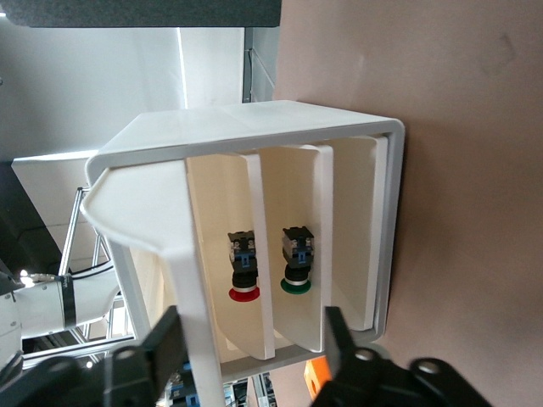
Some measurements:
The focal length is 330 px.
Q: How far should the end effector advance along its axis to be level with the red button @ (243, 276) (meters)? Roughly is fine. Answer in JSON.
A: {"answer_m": 0.21}
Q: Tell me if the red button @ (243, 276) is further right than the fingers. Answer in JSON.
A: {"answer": false}
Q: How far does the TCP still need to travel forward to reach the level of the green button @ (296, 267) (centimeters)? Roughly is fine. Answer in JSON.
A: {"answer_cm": 23}
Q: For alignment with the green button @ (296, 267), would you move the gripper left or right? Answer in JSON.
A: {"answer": "right"}
